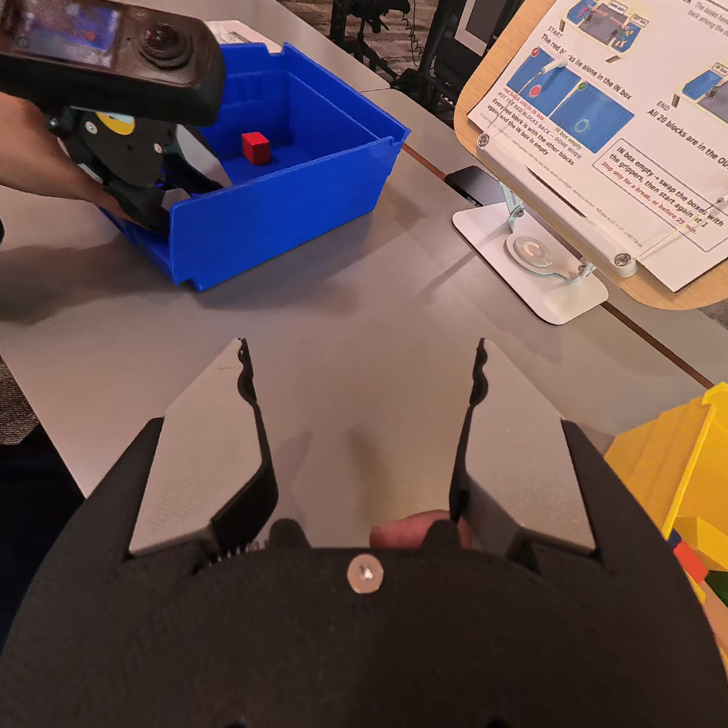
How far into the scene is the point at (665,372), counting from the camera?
402 mm.
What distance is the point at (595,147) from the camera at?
292 mm.
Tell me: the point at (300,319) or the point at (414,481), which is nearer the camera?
The point at (414,481).
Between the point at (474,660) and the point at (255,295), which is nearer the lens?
The point at (474,660).
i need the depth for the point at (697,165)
258 mm.
